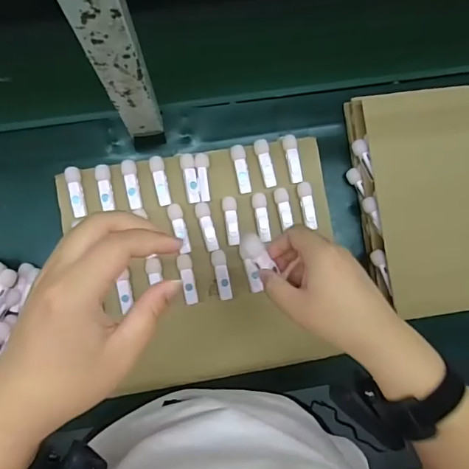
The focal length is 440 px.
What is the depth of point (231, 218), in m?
0.57
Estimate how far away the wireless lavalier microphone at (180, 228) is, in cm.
56.8
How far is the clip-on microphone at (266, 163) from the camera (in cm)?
58.2
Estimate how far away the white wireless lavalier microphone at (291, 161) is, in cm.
58.7
